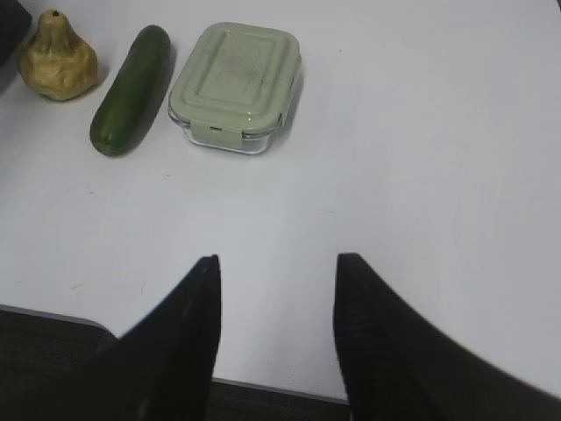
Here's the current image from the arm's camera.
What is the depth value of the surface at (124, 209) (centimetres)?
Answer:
38.7 centimeters.
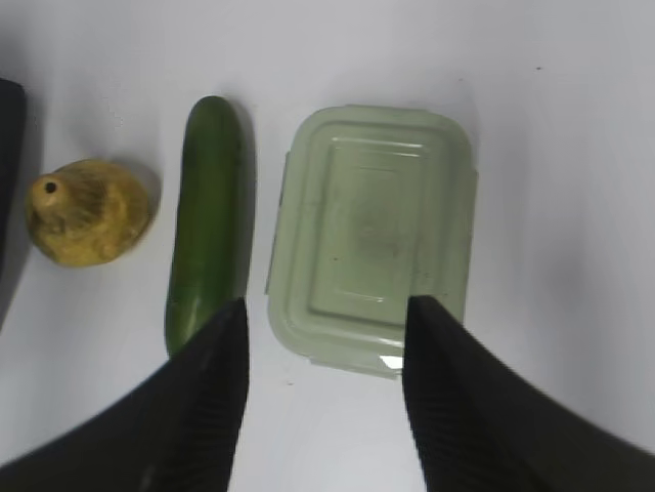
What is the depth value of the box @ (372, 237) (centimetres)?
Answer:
26.8 centimeters.
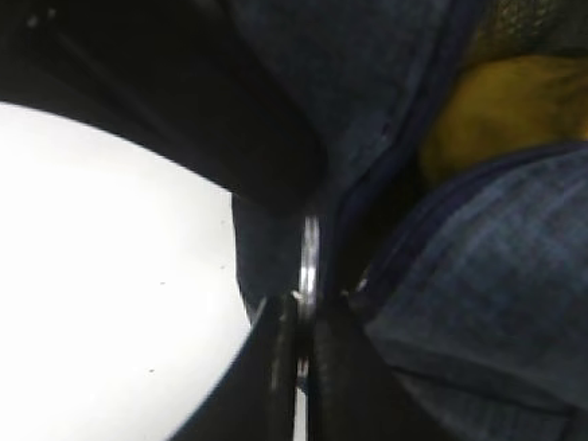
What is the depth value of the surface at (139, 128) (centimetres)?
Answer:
13.6 centimeters.
